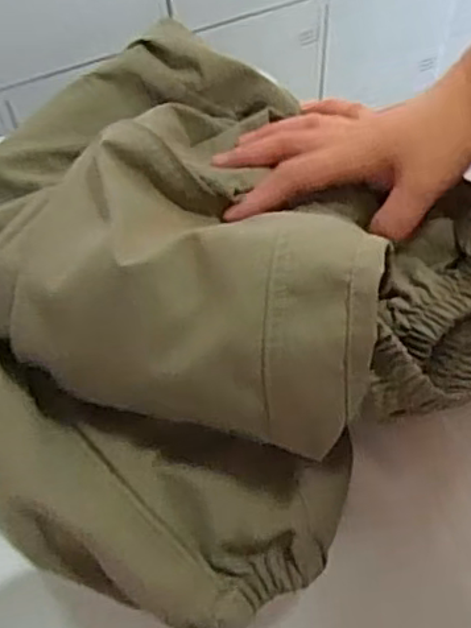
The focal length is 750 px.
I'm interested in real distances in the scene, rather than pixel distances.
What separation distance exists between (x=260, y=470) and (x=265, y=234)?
0.135 metres

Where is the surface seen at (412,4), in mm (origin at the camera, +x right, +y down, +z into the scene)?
(182, -315, 772)

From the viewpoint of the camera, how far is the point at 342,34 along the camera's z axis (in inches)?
30.08

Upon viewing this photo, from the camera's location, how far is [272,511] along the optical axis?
40.5 centimetres

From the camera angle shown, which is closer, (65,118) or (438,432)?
(438,432)

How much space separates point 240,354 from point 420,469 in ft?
0.474

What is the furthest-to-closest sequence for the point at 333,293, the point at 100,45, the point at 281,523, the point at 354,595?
the point at 100,45 > the point at 354,595 > the point at 281,523 > the point at 333,293

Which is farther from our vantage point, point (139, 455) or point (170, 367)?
point (139, 455)

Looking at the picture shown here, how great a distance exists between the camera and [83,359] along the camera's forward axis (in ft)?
1.251

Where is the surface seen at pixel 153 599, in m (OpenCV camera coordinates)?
(-0.042, 0.150, 0.390)

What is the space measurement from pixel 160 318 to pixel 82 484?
10.5 centimetres

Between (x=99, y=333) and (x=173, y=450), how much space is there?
9.0 cm

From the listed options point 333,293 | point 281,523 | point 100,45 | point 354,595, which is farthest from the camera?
point 100,45

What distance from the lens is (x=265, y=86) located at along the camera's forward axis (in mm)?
505

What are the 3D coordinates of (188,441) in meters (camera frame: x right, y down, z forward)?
(-0.026, 0.073, 0.427)

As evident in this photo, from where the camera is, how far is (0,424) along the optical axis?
410 millimetres

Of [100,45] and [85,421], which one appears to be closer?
[85,421]

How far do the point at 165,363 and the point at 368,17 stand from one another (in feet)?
1.781

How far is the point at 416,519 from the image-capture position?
0.421 meters

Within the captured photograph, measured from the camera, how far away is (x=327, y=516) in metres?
0.413

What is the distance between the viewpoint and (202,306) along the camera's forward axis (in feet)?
1.168

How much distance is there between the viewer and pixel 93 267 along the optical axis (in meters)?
0.381

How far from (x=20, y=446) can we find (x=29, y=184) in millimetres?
165
